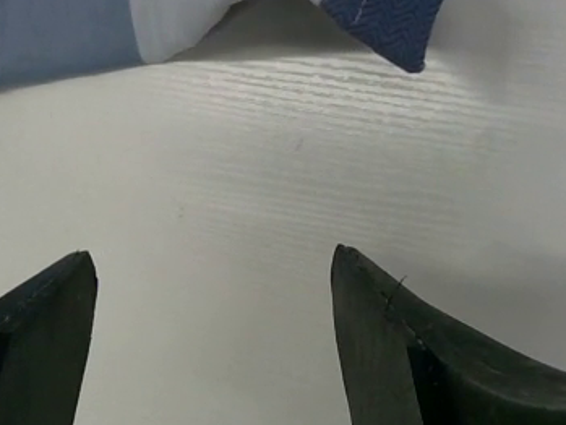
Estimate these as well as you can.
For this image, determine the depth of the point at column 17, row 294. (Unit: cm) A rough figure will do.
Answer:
about 11 cm
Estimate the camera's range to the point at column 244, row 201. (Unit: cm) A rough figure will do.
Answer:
about 26 cm
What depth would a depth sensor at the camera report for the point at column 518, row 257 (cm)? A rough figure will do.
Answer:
about 22 cm
